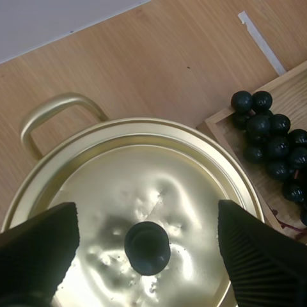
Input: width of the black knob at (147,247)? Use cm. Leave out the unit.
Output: 2.5
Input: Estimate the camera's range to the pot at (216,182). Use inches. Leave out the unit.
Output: 7.2
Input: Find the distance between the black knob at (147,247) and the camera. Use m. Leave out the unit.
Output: 0.136
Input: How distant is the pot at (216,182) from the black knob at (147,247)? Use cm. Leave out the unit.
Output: 7.3
